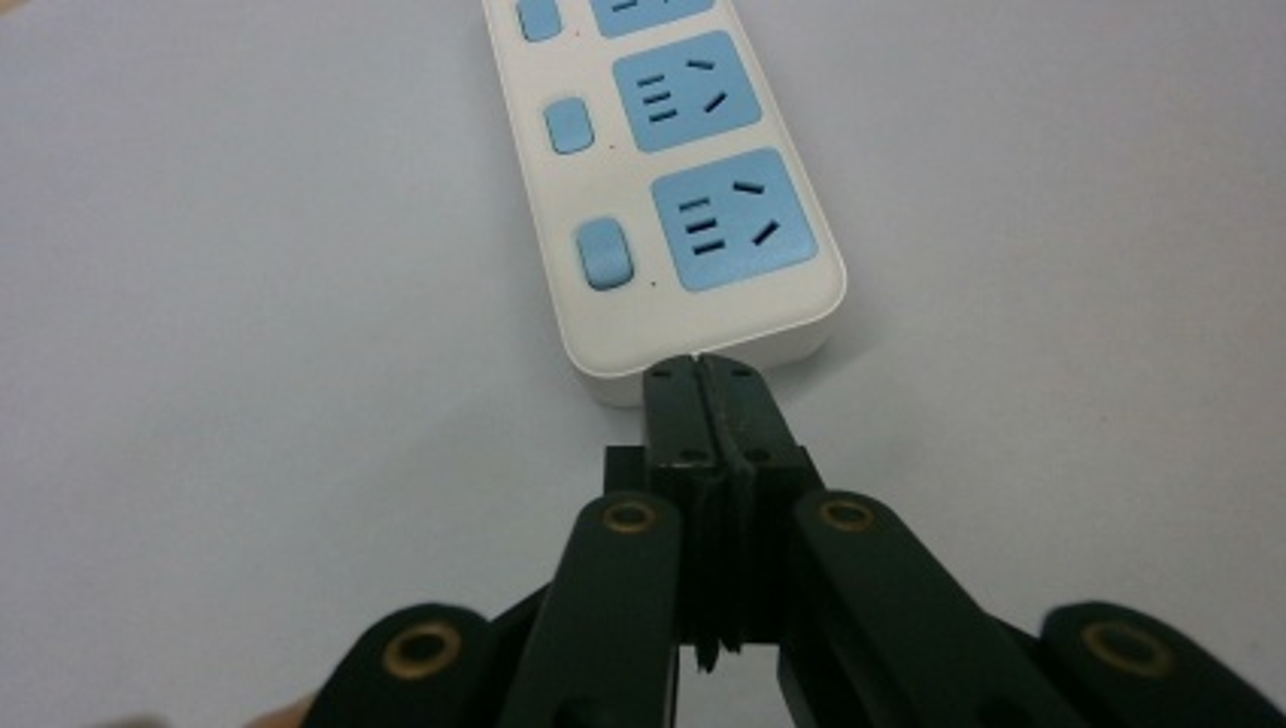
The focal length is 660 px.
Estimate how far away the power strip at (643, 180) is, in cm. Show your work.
Real size ≈ 6.9 cm
Edge pixels: (532, 209), (790, 144)
Size in the image = √((790 - 532)² + (209 - 144)²) = 266 px
Depth = focal length × real size / size in the image = 660 × 6.9 / 266 = 17.1 cm
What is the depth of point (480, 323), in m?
0.196
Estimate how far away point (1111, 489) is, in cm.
16.2
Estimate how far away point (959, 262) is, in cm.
18.6
